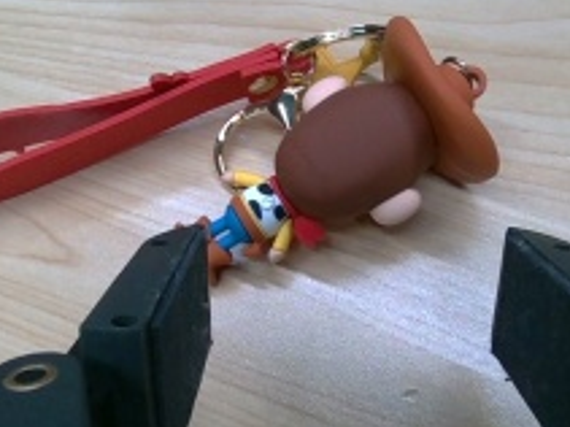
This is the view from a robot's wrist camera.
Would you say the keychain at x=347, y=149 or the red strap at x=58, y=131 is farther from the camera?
The red strap
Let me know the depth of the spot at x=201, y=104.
15.8 centimeters
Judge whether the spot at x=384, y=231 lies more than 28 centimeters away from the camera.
Nope
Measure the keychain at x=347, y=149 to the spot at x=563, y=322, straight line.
6.1 centimeters
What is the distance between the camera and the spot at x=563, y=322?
7.8 centimeters
